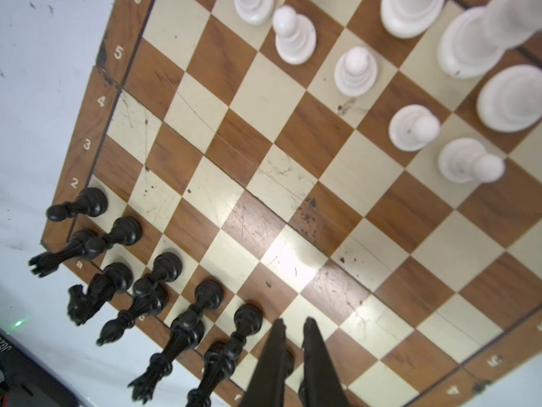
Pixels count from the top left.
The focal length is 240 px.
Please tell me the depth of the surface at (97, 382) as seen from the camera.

22.9 cm.

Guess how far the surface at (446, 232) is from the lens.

9.7 cm.

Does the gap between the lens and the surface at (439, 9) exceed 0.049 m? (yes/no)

Yes.

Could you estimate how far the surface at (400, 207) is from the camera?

10.0 cm.

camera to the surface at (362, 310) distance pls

11.7 cm.

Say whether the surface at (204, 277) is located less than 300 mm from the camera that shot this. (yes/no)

Yes.

